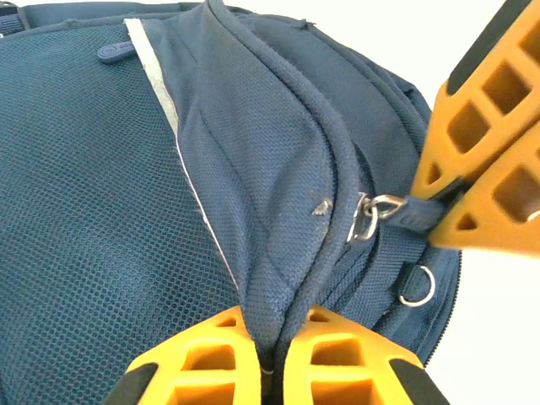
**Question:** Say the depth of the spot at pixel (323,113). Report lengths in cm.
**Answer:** ~8.0 centimetres.

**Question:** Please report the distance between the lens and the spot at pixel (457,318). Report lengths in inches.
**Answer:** ~8.6 inches.

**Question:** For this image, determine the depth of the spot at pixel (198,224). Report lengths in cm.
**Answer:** ~12.8 centimetres.

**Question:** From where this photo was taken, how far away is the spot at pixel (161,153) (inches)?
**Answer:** ~5.7 inches.

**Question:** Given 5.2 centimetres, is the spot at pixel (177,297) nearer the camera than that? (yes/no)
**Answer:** No.

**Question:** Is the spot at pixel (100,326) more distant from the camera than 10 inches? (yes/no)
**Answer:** No.

